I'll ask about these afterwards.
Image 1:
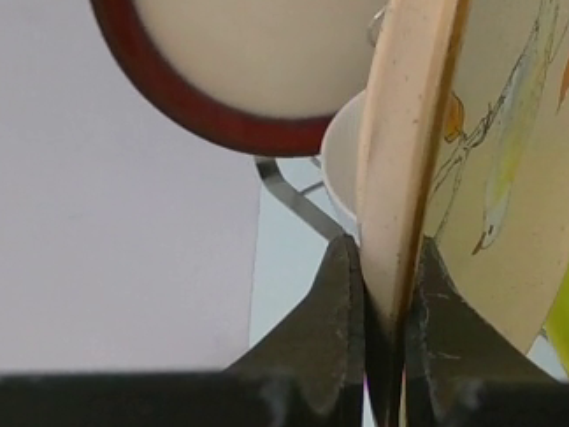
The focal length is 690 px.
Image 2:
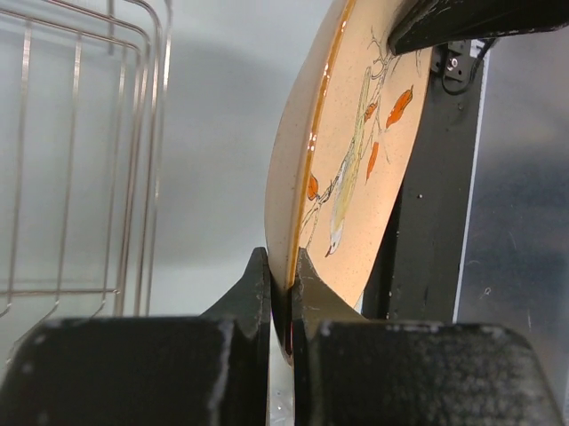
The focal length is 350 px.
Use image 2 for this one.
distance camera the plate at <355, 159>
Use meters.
0.183 metres
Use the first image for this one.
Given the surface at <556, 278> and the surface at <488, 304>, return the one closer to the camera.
the surface at <488, 304>
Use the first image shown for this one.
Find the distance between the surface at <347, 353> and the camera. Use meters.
0.086 metres
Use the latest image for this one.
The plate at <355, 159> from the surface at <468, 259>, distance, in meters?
0.392 metres
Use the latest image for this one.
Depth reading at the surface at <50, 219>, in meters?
0.270 metres
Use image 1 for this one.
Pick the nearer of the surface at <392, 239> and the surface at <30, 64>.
the surface at <392, 239>
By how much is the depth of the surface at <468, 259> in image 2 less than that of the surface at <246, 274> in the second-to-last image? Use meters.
0.172 metres
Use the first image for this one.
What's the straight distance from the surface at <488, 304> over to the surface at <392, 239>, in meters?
0.088 metres
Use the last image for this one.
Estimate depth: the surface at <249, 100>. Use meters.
0.333 metres
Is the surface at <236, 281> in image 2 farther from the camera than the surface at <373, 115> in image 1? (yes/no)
yes
